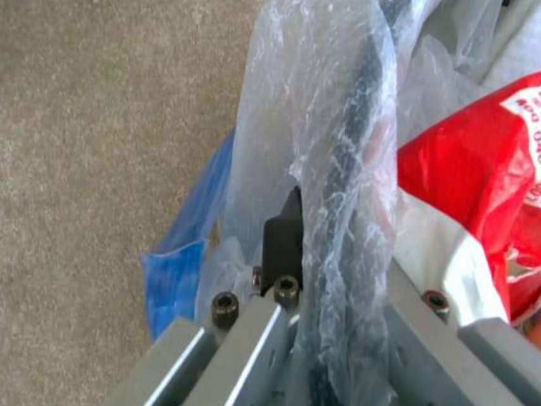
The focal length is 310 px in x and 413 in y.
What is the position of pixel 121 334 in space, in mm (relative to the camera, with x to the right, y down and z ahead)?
(-161, 106, 332)

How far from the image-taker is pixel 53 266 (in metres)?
0.324

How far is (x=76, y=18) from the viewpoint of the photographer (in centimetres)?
35.0

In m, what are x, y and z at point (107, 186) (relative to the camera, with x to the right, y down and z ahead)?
(-0.179, -0.013, 0.342)

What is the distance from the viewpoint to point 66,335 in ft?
1.052

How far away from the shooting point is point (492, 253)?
0.115 m

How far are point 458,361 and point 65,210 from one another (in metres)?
0.371

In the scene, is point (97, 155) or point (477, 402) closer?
point (477, 402)

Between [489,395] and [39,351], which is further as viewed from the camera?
[39,351]

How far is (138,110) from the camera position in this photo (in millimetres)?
356

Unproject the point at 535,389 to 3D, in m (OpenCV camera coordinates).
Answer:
(0.061, 0.032, 0.067)

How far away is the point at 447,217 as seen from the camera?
0.115m

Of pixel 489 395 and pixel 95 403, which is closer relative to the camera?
pixel 489 395

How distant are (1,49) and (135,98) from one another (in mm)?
136

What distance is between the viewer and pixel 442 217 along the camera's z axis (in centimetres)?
11.6

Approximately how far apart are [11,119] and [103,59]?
104 mm

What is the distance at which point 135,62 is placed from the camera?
360mm

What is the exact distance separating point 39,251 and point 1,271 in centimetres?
3.6

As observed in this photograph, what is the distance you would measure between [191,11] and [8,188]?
0.246 m

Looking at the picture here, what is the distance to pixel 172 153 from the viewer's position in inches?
14.16

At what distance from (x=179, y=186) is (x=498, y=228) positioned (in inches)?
12.24
